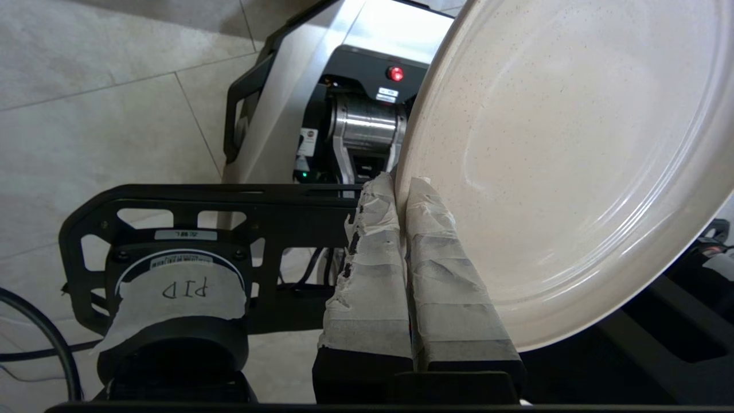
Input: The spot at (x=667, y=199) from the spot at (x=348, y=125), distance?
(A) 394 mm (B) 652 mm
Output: B
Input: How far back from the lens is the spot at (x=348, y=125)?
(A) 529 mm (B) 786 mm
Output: B
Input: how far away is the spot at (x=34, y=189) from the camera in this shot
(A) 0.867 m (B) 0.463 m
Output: A
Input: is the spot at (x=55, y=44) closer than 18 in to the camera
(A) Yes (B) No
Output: B
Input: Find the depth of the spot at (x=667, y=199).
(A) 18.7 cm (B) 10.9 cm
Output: A
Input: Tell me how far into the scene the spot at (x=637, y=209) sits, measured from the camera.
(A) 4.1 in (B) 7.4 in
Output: B
